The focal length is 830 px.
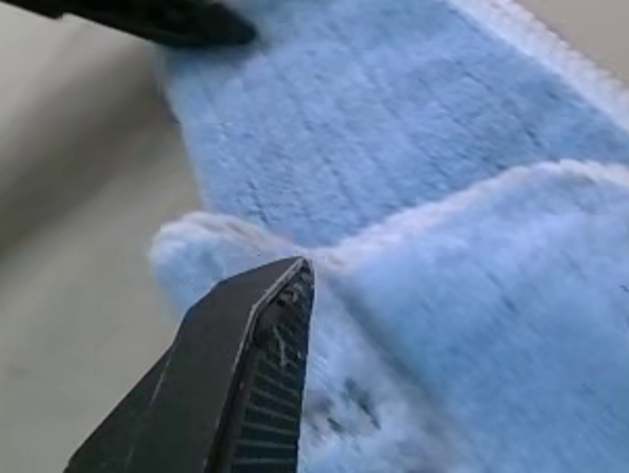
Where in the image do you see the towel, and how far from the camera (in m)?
(490,411), 0.141 m

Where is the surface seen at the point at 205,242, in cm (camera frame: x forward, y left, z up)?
(17.1, 2.2, -0.1)

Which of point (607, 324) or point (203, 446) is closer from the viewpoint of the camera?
point (203, 446)

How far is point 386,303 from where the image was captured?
16.3 cm

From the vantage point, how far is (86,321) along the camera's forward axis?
0.24 metres

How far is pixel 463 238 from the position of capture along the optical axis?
0.538 feet

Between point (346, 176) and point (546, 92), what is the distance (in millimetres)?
56

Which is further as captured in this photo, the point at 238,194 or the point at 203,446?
the point at 238,194

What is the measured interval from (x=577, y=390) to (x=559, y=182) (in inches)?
1.94

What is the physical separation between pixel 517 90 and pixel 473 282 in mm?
76

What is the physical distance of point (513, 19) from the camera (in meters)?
0.23

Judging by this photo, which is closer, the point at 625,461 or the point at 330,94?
the point at 625,461

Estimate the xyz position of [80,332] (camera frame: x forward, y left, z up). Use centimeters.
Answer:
(24.0, 6.5, -2.7)

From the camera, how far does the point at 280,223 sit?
0.715 ft

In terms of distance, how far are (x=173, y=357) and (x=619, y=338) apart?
0.09 meters

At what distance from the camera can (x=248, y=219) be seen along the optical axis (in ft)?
0.74

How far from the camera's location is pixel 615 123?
0.19m

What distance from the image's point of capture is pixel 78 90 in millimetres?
349
